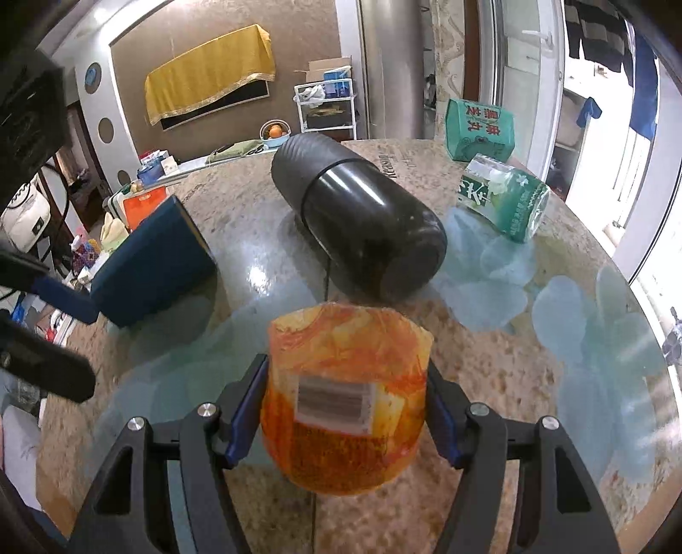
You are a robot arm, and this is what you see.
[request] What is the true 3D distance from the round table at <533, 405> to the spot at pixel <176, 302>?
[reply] Taking depth into account, the round table at <533, 405> and the spot at pixel <176, 302> are 27.7 cm apart.
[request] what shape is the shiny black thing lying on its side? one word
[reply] Cylindrical
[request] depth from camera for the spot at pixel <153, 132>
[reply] The spot at pixel <153, 132> sits 152.0 cm from the camera.
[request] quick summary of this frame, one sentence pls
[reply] A gripper holds a crinkly orange item with a barcode label over a stone-look table with a black cylindrical object, a dark blue item and two green packages on it.
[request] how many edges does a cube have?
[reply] A cube has 12 edges.
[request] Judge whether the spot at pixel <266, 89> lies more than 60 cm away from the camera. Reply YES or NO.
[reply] YES.
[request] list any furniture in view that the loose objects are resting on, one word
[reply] Table
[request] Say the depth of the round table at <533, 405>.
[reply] From where the picture was taken, the round table at <533, 405> is about 11.3 cm away.
